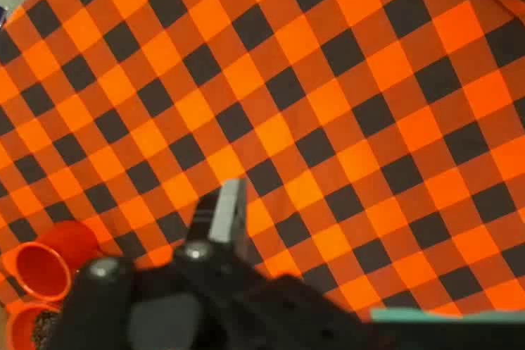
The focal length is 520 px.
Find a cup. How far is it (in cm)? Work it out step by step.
Position in the image: (49, 257)
Endpoints: (24, 289), (86, 226)
Span in the image = sqrt((86 - 24)**2 + (289 - 226)**2) = 88 px
Physical span ~ 12.1 cm
Distance = focal length * physical span / span in the image = 520 * 12.1 / 88 = 71.5 cm
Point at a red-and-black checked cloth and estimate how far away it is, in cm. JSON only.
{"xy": [252, 44], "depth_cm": 60.3}
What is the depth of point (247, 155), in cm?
65.8
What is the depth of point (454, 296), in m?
0.654
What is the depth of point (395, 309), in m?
0.681
